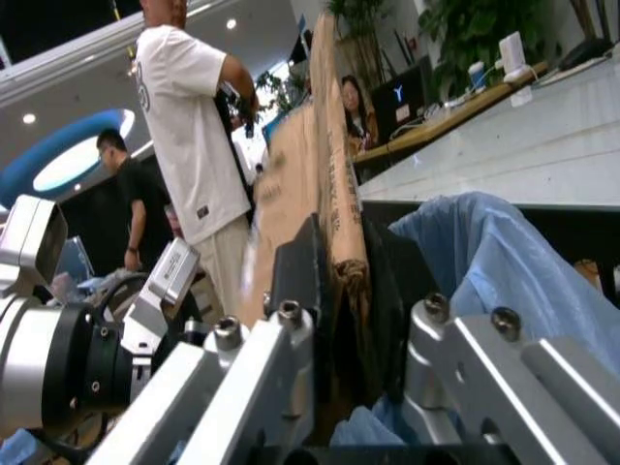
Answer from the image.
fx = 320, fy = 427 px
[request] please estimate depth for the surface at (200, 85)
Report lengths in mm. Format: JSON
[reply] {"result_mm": 1232}
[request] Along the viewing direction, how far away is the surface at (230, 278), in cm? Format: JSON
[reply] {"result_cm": 139}
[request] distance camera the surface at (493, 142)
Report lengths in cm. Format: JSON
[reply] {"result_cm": 56}
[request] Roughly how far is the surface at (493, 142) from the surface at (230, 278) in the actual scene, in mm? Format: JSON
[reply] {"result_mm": 1106}
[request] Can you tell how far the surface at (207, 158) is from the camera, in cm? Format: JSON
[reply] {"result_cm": 131}
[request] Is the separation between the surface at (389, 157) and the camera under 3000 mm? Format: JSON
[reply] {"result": true}
